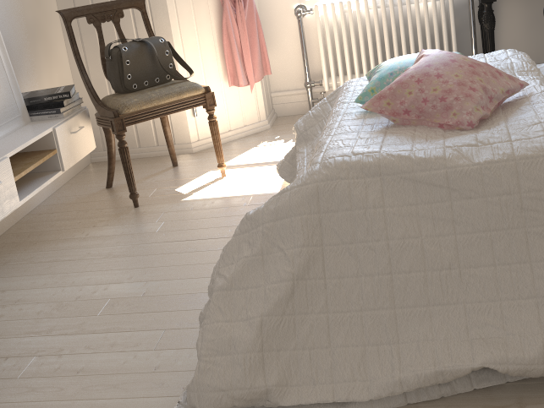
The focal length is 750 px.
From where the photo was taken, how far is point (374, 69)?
2539 mm

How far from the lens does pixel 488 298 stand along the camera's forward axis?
177 centimetres

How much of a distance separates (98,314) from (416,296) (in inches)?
43.6

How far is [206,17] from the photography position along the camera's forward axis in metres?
4.01

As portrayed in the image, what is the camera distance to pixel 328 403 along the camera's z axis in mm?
1778

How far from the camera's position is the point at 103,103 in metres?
3.39

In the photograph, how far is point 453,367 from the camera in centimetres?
170

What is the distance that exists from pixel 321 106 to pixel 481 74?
3.08ft

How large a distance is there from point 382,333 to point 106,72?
2.30 metres

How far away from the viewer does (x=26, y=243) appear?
3.15 m

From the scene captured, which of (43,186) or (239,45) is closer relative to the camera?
(43,186)

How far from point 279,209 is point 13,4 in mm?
2254

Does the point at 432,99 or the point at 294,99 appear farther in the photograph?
the point at 294,99

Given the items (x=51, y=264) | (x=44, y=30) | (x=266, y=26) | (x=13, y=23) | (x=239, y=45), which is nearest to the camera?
(x=51, y=264)

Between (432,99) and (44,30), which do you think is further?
(44,30)

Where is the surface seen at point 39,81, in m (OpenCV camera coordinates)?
(-1.17, -0.62, 3.72)

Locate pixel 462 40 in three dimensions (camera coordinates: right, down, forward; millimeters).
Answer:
(1125, -967, 4318)

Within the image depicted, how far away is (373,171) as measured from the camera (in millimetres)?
1873

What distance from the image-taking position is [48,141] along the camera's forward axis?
10.4ft

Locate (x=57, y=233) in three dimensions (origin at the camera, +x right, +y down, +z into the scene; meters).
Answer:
(-0.91, 0.12, 3.21)

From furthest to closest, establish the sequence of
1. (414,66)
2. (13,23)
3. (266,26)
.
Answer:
(266,26) → (13,23) → (414,66)

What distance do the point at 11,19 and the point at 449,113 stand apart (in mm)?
2337

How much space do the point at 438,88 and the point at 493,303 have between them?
635 millimetres
